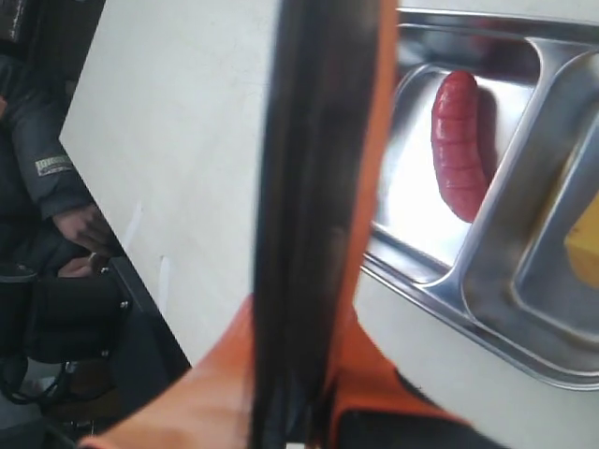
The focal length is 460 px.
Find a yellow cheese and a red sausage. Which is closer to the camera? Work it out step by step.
Yellow cheese: pixel (583, 236), depth ≈ 21.1 cm
Red sausage: pixel (459, 166), depth ≈ 27.5 cm
Comparison: 21.1 < 27.5
Closer: yellow cheese
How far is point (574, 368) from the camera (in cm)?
22.4
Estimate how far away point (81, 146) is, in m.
0.78
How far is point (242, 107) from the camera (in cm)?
47.3
